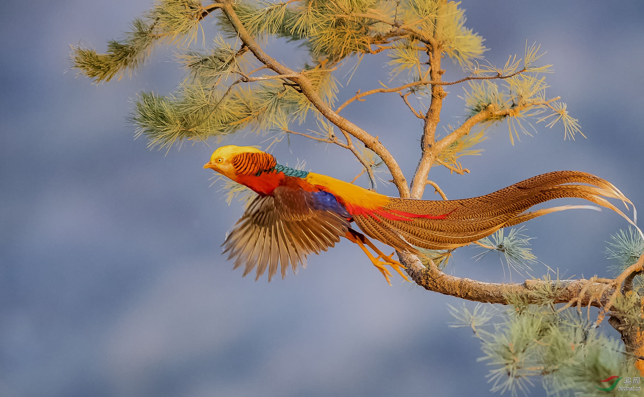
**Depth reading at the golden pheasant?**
About 1.85 meters.

